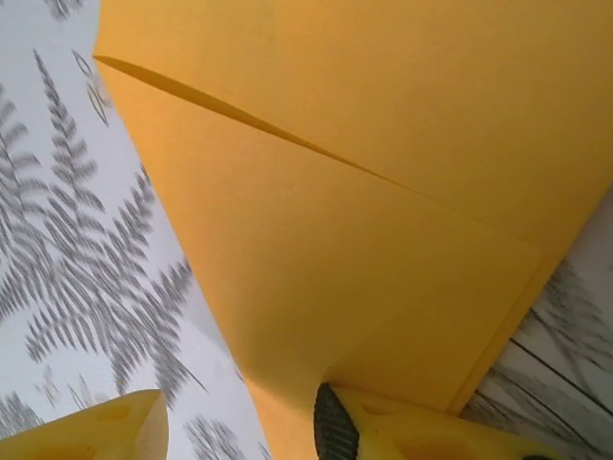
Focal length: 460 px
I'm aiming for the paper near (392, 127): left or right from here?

I'm going with right.

